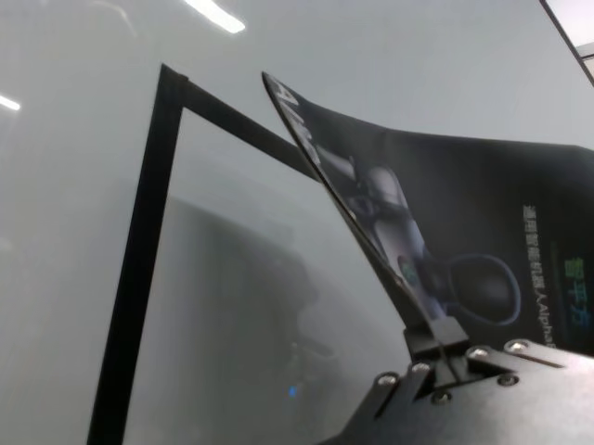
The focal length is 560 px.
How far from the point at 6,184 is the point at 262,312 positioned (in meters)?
0.143

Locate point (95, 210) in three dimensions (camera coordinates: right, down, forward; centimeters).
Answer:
(-8.9, -1.0, 24.0)

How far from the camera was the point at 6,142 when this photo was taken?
217 mm

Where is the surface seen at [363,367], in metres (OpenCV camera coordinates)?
(0.039, 0.089, 0.368)

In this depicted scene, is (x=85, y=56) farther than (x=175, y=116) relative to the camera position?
No

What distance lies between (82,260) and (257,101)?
0.144 m

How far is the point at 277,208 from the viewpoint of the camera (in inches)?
12.90

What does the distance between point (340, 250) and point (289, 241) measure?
50 millimetres

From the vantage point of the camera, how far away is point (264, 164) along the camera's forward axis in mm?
324

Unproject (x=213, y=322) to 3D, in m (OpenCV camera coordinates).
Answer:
(-0.046, 0.045, 0.280)

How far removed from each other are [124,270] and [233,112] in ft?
0.370

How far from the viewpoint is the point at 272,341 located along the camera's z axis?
0.309 m

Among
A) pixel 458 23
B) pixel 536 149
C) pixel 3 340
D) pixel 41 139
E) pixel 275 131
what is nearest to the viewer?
pixel 3 340

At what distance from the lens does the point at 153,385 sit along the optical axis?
250 millimetres

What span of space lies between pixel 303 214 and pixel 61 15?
16.8 centimetres

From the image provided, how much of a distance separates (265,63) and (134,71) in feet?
0.310

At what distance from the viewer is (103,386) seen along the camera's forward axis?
0.762 feet

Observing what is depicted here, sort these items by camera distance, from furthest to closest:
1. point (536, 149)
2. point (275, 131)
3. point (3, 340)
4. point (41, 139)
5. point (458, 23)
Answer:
point (458, 23) → point (275, 131) → point (536, 149) → point (41, 139) → point (3, 340)

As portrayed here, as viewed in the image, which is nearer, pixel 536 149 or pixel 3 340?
pixel 3 340

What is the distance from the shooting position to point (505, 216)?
0.822 ft

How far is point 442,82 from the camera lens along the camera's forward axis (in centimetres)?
51.0

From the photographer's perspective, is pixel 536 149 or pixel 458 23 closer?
pixel 536 149

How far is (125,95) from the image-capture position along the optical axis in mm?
260
